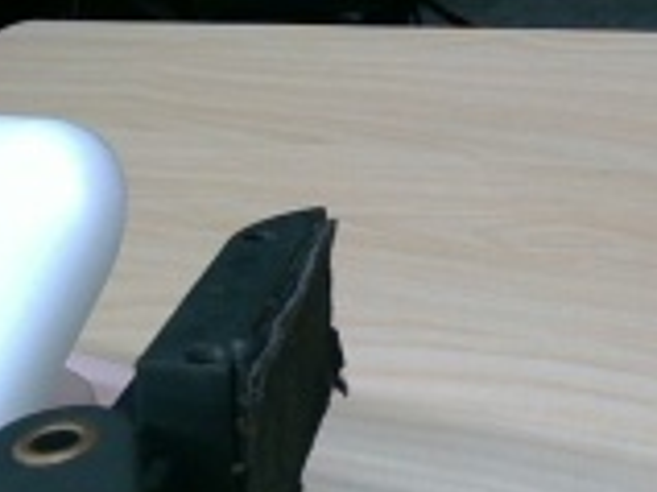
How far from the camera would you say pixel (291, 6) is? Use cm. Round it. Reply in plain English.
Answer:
In camera coordinates, pixel (291, 6) has a depth of 176 cm.
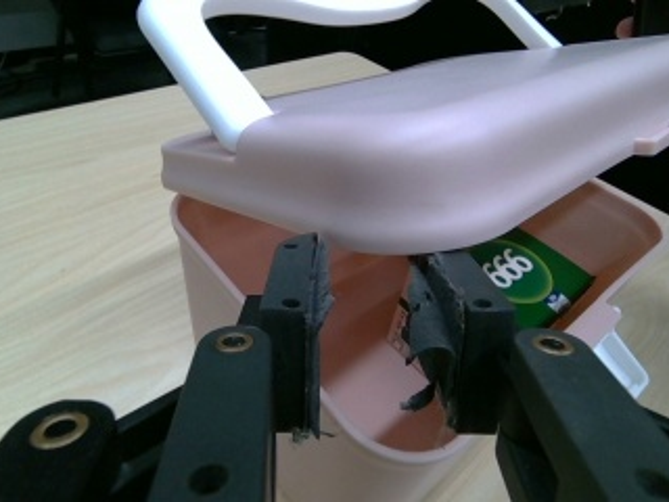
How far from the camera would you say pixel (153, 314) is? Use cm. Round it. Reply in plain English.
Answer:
In camera coordinates, pixel (153, 314) has a depth of 31 cm.
